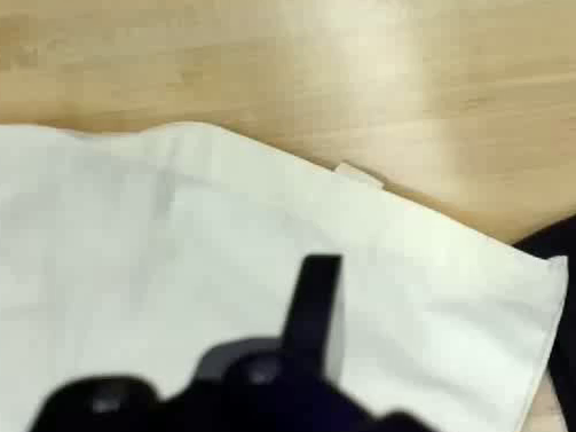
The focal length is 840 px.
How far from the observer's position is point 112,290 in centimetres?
45.2

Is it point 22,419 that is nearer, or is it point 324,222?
point 324,222

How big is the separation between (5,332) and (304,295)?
36.7 centimetres

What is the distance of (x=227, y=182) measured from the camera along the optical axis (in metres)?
0.43

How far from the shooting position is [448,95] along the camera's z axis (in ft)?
1.29

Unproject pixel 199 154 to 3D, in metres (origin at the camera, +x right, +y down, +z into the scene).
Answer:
(-0.042, -0.031, 0.426)

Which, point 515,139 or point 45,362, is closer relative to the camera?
point 515,139

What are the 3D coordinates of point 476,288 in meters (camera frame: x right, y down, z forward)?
(0.093, 0.036, 0.404)

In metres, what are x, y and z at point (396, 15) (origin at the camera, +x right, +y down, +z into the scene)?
(0.051, -0.094, 0.390)

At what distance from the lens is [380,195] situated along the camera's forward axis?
1.337 feet

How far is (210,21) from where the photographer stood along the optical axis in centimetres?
41.2

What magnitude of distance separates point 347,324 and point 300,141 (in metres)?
0.09

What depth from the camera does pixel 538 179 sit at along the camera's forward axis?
1.282 feet

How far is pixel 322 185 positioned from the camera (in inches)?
16.31

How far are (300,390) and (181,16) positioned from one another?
330mm

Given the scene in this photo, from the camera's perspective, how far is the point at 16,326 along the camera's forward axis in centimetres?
46.9

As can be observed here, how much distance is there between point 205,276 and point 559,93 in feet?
0.65

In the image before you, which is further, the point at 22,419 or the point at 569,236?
the point at 22,419

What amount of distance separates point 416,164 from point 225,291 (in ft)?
0.39

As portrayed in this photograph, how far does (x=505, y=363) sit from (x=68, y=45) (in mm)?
266

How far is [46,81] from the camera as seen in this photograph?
438 millimetres
